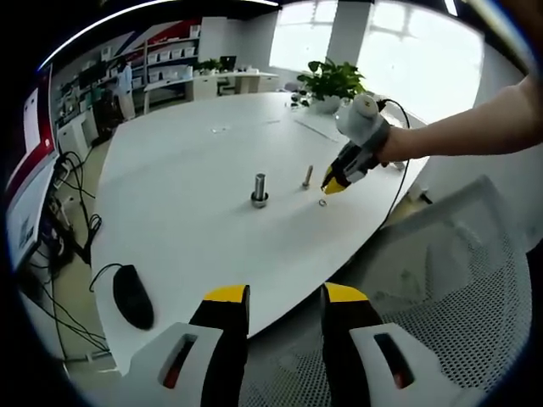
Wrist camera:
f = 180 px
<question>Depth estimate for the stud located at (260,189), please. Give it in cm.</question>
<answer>32.9 cm</answer>
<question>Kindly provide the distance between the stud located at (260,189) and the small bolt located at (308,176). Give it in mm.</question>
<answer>122 mm</answer>
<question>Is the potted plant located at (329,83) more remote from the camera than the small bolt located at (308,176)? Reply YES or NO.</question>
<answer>YES</answer>
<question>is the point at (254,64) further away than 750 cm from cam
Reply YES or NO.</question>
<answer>NO</answer>
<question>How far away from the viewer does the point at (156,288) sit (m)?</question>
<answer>0.207 m</answer>
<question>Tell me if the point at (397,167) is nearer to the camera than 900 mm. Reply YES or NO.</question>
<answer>YES</answer>
